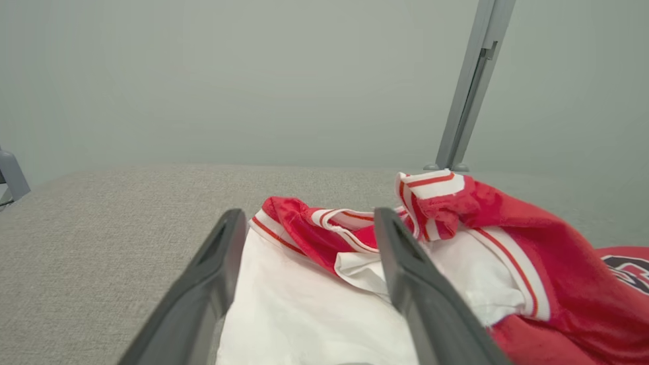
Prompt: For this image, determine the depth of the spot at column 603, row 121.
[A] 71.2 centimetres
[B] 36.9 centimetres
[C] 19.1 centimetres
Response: A

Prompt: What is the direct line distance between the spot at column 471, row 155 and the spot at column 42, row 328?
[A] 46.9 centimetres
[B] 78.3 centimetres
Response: B

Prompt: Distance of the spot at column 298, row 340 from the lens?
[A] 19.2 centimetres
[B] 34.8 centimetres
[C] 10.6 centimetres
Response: A

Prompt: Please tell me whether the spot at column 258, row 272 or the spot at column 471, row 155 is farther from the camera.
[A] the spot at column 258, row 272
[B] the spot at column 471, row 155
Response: B

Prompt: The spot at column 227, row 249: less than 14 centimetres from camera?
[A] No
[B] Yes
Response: B

